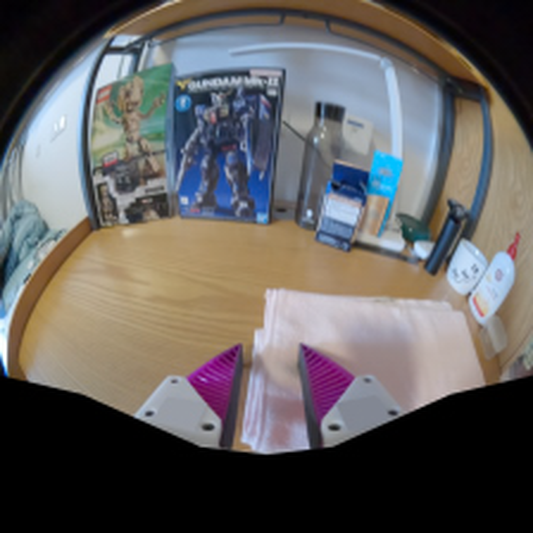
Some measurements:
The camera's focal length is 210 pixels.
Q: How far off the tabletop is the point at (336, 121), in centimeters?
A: 22.0 cm.
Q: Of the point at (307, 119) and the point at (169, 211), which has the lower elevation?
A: The point at (169, 211).
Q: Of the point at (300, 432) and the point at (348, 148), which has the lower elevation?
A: The point at (300, 432).
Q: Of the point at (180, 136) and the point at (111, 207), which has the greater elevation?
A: The point at (180, 136).
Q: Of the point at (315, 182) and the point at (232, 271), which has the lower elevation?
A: The point at (232, 271).
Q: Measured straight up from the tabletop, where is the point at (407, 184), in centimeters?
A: 11.3 cm.
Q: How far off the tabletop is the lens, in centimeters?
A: 19.9 cm.
